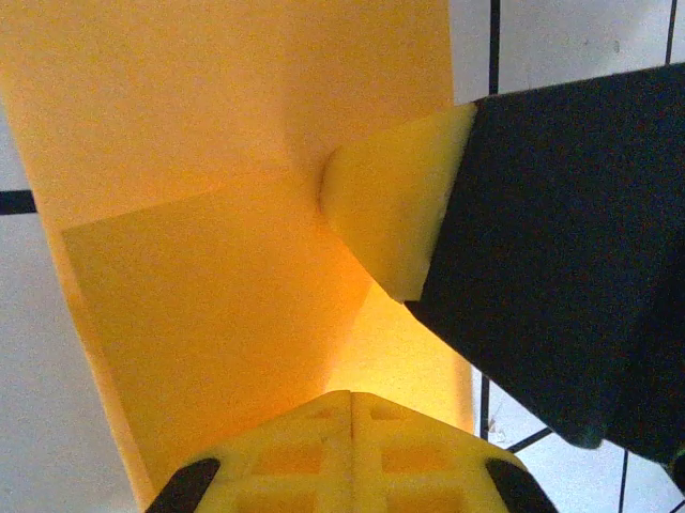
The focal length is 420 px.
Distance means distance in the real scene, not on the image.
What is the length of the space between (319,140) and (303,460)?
0.066 metres

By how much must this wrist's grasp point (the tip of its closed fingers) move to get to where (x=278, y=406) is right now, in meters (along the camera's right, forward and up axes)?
(-0.016, 0.008, -0.001)

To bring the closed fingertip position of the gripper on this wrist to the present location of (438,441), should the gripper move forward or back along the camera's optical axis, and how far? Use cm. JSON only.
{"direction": "back", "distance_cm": 2.4}

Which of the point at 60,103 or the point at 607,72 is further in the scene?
the point at 607,72

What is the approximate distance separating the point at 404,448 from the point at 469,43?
0.103 meters

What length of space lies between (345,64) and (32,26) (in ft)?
0.192

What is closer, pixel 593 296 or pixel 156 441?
pixel 593 296

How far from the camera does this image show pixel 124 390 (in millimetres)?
84

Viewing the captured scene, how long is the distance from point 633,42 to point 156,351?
0.606 ft

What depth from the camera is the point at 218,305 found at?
0.296ft

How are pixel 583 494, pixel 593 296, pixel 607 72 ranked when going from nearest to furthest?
pixel 593 296, pixel 607 72, pixel 583 494

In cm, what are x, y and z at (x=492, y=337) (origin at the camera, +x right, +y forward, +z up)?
(2.3, 6.3, -1.2)

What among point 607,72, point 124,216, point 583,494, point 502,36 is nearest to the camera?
point 124,216

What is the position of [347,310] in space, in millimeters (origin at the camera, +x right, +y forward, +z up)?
(2, 107, -13)

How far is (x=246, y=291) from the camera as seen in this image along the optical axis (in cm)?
9.3

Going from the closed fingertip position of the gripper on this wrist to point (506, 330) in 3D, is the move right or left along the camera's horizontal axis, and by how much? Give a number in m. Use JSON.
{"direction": "right", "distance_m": 0.023}

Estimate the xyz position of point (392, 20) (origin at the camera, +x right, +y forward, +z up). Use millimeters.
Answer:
(12, 101, 57)

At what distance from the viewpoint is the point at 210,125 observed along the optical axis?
0.084 m

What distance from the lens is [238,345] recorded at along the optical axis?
0.307 feet

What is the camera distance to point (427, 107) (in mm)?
110

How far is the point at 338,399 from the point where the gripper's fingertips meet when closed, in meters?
0.010

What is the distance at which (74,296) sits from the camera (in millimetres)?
77

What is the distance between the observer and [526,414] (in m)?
0.153

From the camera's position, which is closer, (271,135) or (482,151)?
(482,151)

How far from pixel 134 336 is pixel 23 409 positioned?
0.022 m

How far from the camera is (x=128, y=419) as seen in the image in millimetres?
85

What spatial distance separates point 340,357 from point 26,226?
72 mm
